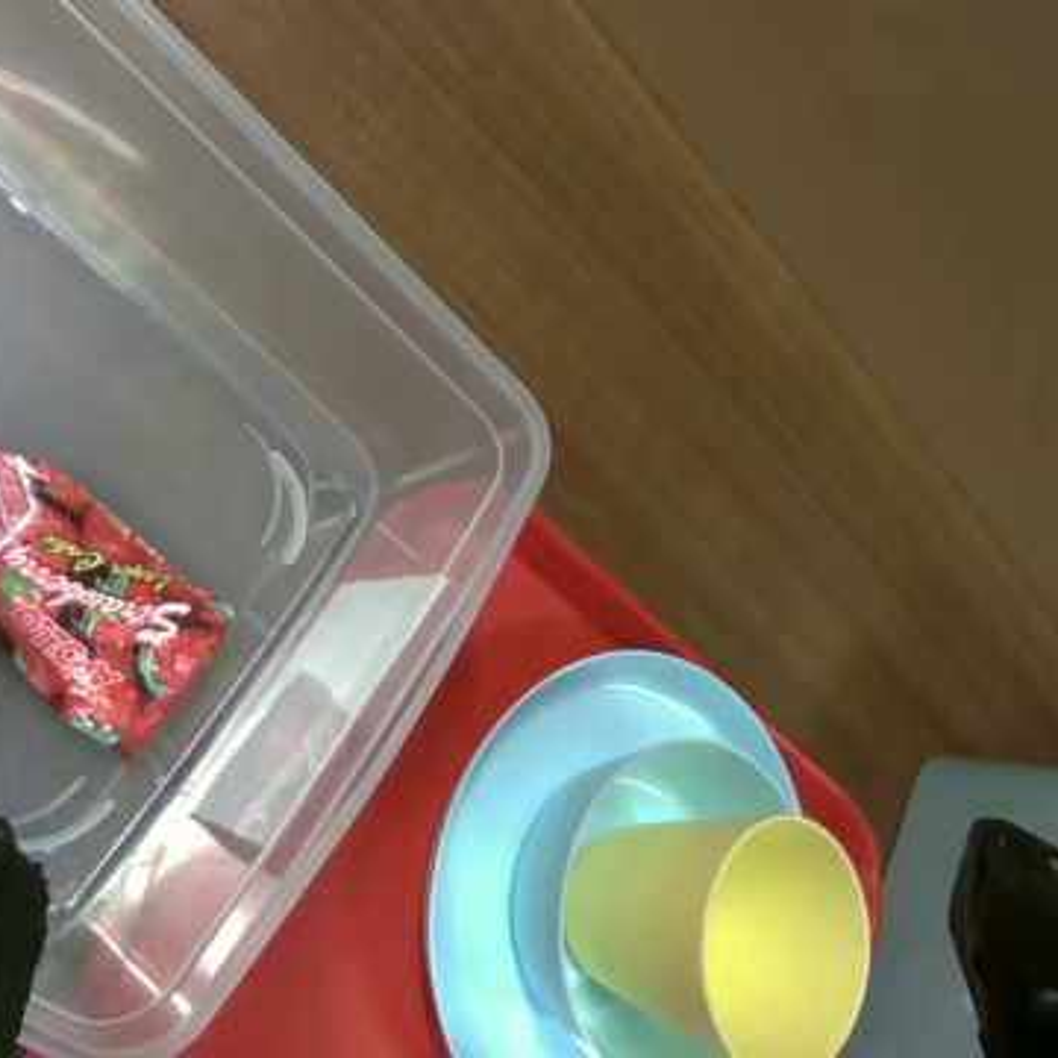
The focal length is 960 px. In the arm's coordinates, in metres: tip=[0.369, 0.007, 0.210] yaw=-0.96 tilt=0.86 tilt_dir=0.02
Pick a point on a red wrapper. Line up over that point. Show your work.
Red wrapper: pixel (69, 589)
Spot straight below the gripper: (81, 791)
Offset right in the picture ~ -0.011 m
Offset up in the picture ~ 0.057 m
Picture right, in the arm's axes = (cos(yaw), sin(yaw)) = (cos(-0.96), sin(-0.96)) = (0.574, -0.819)
Picture up, in the arm's axes = (-sin(yaw), cos(yaw)) = (0.819, 0.574)
Move = offset right * picture right + offset up * picture up = -0.011 * (0.574, -0.819) + 0.057 * (0.819, 0.574) = (0.040, 0.042) m
Goal = tip + move = (0.369, 0.007) + (0.040, 0.042) = (0.409, 0.049) m
Length of the move = sqrt(0.040**2 + 0.042**2) = 0.058 m
Already lined up (within 0.02 m)? 0.058 >= 0.02, so no
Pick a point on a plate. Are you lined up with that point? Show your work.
Plate: pixel (630, 700)
Spot straight below the gripper: (81, 791)
Offset right in the picture ~ 0.203 m
Offset up in the picture ~ 0.034 m
Picture right, in the arm's axes = (cos(yaw), sin(yaw)) = (cos(-0.96), sin(-0.96)) = (0.574, -0.819)
Picture up, in the arm's axes = (-sin(yaw), cos(yaw)) = (0.819, 0.574)
Move = offset right * picture right + offset up * picture up = 0.203 * (0.574, -0.819) + 0.034 * (0.819, 0.574) = (0.144, -0.147) m
Goal = tip + move = (0.369, 0.007) + (0.144, -0.147) = (0.513, -0.140) m
Length of the move = sqrt(0.144**2 + (-0.147)**2) = 0.206 m
Lined up (within 0.02 m)? 0.206 >= 0.02, so no
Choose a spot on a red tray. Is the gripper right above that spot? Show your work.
Red tray: pixel (330, 997)
Spot straight below the gripper: (81, 791)
Offset right in the picture ~ 0.080 m
Offset up in the picture ~ -0.065 m
Picture right, in the arm's axes = (cos(yaw), sin(yaw)) = (cos(-0.96), sin(-0.96)) = (0.574, -0.819)
Picture up, in the arm's axes = (-sin(yaw), cos(yaw)) = (0.819, 0.574)
Move = offset right * picture right + offset up * picture up = 0.080 * (0.574, -0.819) + (-0.065) * (0.819, 0.574) = (-0.007, -0.103) m
Goal = tip + move = (0.369, 0.007) + (-0.007, -0.103) = (0.362, -0.096) m
Length of the move = sqrt((-0.007)**2 + (-0.103)**2) = 0.103 m
Lined up (within 0.02 m)? 0.103 >= 0.02, so no
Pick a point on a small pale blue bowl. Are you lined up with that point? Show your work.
Small pale blue bowl: pixel (689, 777)
Spot straight below the gripper: (81, 791)
Offset right in the picture ~ 0.202 m
Offset up in the picture ~ 0.004 m
Picture right, in the arm's axes = (cos(yaw), sin(yaw)) = (cos(-0.96), sin(-0.96)) = (0.574, -0.819)
Picture up, in the arm's axes = (-sin(yaw), cos(yaw)) = (0.819, 0.574)
Move = offset right * picture right + offset up * picture up = 0.202 * (0.574, -0.819) + 0.004 * (0.819, 0.574) = (0.119, -0.163) m
Goal = tip + move = (0.369, 0.007) + (0.119, -0.163) = (0.488, -0.156) m
Length of the move = sqrt(0.119**2 + (-0.163)**2) = 0.202 m
Lined up (within 0.02 m)? 0.202 >= 0.02, so no
